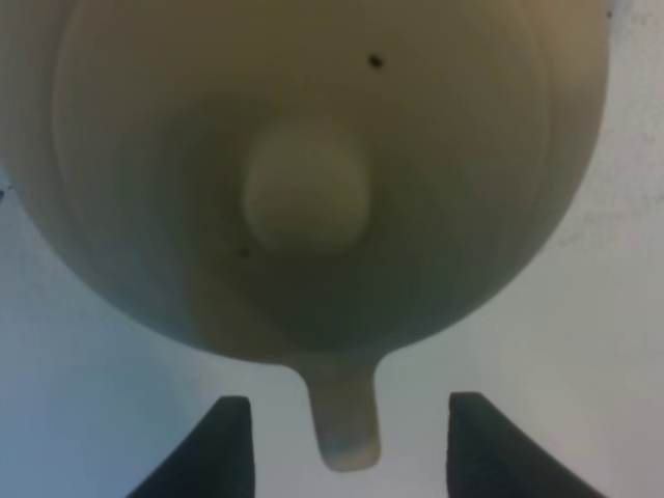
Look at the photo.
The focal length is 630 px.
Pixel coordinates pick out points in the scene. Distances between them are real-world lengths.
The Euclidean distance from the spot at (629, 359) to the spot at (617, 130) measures 7.8 centimeters.
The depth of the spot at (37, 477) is 21.5 centimeters.
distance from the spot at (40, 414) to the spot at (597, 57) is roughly 18.1 centimeters
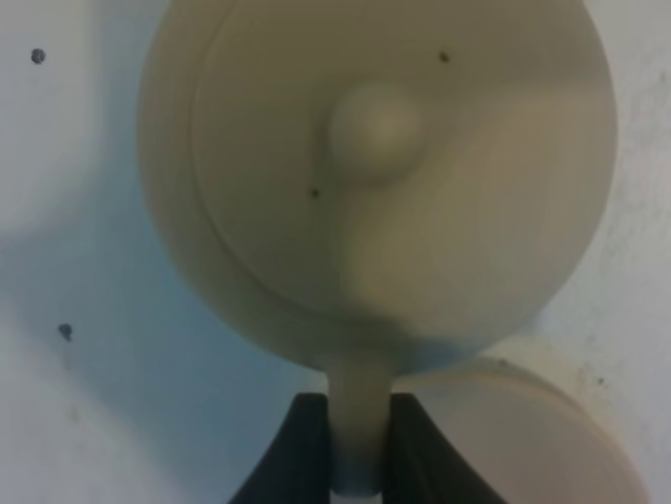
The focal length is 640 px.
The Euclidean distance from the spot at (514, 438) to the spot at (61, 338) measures 16.6 centimeters.
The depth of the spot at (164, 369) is 23.6 centimeters.
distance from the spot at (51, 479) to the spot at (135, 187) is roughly 12.9 centimeters
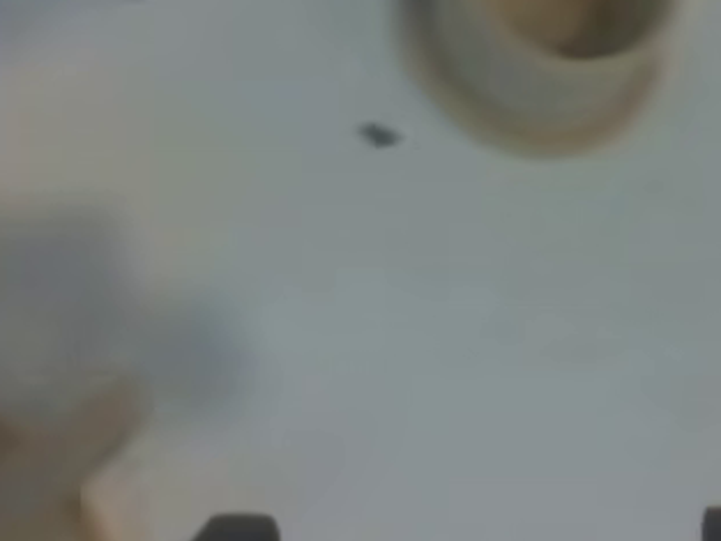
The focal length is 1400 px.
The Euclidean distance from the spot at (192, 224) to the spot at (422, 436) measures 7.7 centimeters.
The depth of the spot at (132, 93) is 35.3 centimeters.
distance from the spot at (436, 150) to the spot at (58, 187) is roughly 9.5 centimeters
